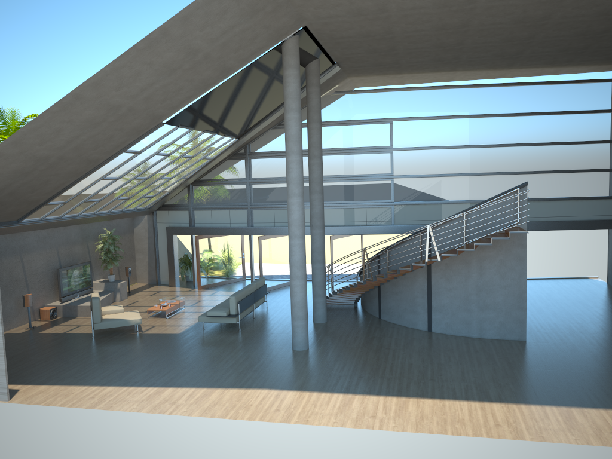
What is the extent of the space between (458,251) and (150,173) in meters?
9.01

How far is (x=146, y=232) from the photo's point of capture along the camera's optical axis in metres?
20.6

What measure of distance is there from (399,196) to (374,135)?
2.19 meters

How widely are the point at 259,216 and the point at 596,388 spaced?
11946 mm

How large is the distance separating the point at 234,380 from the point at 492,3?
885 centimetres

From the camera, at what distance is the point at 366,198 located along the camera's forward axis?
17699mm

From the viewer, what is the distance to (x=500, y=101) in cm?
1704

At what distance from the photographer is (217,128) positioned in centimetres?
1478

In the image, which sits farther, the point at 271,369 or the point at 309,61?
the point at 309,61

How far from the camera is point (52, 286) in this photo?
16.2 metres

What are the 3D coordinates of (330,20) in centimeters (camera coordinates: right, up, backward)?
(50, 435, -1104)

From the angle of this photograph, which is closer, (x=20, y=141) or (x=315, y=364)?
(x=20, y=141)

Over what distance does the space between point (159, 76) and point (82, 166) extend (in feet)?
11.7

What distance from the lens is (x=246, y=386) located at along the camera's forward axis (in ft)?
32.7

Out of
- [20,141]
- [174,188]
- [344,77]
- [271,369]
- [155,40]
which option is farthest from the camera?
[174,188]

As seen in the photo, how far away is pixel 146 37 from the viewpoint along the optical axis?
8.33m

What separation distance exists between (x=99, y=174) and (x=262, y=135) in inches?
259

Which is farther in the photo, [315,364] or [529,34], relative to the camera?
[529,34]

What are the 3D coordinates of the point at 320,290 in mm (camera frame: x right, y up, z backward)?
(375, -1636, -14151)

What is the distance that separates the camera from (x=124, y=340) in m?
13.2

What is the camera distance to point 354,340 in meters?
12.6

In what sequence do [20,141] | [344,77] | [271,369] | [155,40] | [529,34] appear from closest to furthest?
1. [155,40]
2. [20,141]
3. [271,369]
4. [529,34]
5. [344,77]

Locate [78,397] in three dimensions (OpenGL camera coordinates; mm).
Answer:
(-4165, -3070, -9707)
